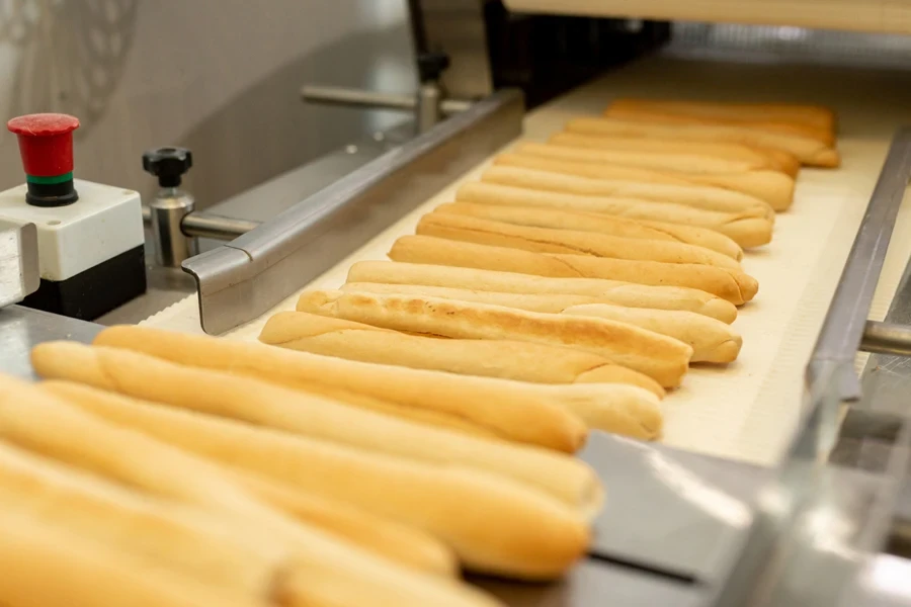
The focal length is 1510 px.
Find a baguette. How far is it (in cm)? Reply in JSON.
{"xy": [310, 416], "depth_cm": 87.3}
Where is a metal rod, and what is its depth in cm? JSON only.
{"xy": [209, 225], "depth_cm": 127.1}
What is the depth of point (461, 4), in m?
1.647
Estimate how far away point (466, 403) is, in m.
0.885
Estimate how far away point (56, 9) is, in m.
1.544
